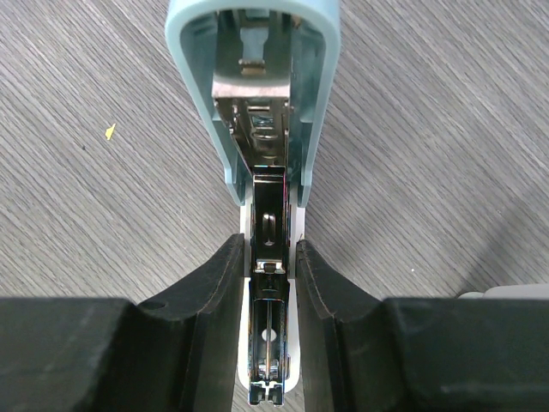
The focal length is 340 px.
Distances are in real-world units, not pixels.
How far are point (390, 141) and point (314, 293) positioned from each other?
10.2 centimetres

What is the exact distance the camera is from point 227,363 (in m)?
0.099

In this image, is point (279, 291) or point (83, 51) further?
point (83, 51)

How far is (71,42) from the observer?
0.529ft

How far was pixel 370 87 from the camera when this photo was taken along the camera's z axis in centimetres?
15.9

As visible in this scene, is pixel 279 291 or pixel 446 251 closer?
pixel 279 291

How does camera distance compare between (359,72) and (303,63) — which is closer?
(303,63)

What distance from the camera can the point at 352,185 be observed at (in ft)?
0.532

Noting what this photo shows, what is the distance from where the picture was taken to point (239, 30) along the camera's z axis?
0.208 feet

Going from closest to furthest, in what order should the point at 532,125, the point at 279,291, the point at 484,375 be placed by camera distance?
the point at 484,375 < the point at 279,291 < the point at 532,125

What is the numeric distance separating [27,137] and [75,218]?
4.6cm

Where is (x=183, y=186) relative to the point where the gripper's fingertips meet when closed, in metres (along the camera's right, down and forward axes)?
(-0.042, -0.027, 0.014)

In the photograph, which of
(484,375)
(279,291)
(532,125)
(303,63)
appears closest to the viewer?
(484,375)

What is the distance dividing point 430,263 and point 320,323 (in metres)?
0.116

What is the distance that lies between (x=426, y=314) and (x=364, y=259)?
0.443 ft

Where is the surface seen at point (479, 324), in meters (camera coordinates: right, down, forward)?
(0.020, 0.011, 0.032)

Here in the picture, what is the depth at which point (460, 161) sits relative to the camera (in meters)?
0.160

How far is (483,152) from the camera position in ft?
0.525

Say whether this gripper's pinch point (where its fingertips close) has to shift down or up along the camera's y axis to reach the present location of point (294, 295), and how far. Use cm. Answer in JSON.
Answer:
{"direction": "down", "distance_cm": 2.1}

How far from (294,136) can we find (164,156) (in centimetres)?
8.8

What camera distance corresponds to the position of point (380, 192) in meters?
0.162

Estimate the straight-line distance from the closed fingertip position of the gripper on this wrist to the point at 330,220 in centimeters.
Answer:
3.4

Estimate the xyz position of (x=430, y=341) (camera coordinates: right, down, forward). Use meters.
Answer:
(0.014, 0.013, 0.031)

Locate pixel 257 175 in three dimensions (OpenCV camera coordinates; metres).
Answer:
(-0.007, -0.011, 0.123)

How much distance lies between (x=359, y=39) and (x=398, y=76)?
0.025m

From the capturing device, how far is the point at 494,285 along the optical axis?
6.42 inches

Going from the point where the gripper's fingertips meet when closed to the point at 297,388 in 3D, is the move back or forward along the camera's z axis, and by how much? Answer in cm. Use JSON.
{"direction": "forward", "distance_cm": 1.9}
